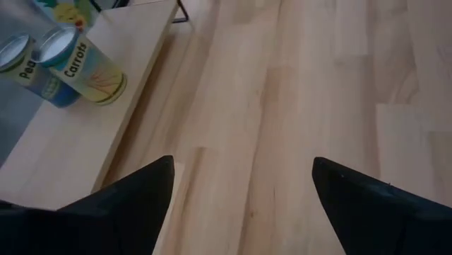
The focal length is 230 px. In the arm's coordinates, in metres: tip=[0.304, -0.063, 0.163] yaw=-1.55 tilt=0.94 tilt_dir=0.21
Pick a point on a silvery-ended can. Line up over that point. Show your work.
Silvery-ended can: at (68, 54)
Spot straight below the gripper: (277, 228)
Offset right in the picture ≈ -0.216 m
Offset up in the picture ≈ 0.181 m
Picture right, in the arm's axes = (cos(yaw), sin(yaw)) = (cos(-1.55), sin(-1.55)) = (0.021, -1.000)
Picture up, in the arm's axes = (-sin(yaw), cos(yaw)) = (1.000, 0.021)
Move = offset right × picture right + offset up × picture up = -0.216 × (0.021, -1.000) + 0.181 × (1.000, 0.021) = (0.176, 0.220) m
Target = tip + move = (0.304, -0.063) + (0.176, 0.220) = (0.480, 0.157) m
Length of the move = √(0.176² + 0.220²) = 0.282 m
Lined up to begin with (within 0.02 m)? 0.282 ≥ 0.02, so no
